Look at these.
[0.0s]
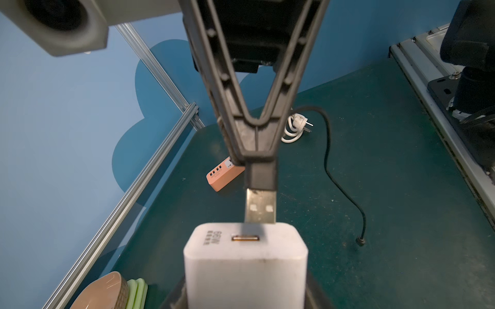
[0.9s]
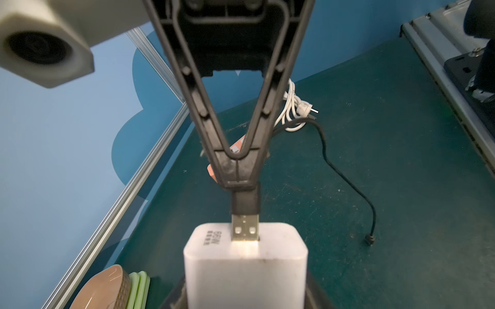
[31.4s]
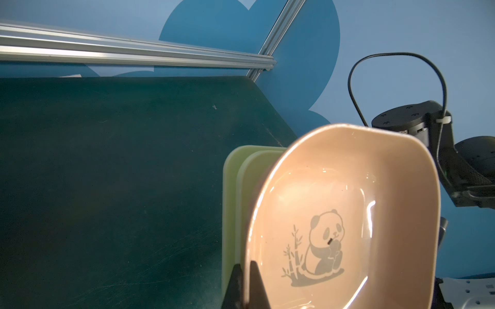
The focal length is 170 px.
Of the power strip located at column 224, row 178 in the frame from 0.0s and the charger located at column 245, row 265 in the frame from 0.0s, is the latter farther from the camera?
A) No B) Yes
A)
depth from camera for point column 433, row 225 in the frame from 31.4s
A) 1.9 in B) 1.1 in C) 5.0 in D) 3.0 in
C)
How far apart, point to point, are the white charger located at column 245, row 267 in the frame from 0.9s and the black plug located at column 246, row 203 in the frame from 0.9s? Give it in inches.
0.9 in
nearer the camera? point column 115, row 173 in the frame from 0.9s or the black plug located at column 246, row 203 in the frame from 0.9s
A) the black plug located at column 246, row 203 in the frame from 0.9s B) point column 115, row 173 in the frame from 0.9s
A)
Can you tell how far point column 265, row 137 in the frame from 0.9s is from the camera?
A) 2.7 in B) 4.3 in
A)
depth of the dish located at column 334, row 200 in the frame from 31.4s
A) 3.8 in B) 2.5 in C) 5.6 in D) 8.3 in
C)
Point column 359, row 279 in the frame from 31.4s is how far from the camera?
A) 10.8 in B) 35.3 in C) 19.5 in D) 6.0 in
D)
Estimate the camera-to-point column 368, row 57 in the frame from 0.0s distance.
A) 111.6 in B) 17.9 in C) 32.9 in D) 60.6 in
B)
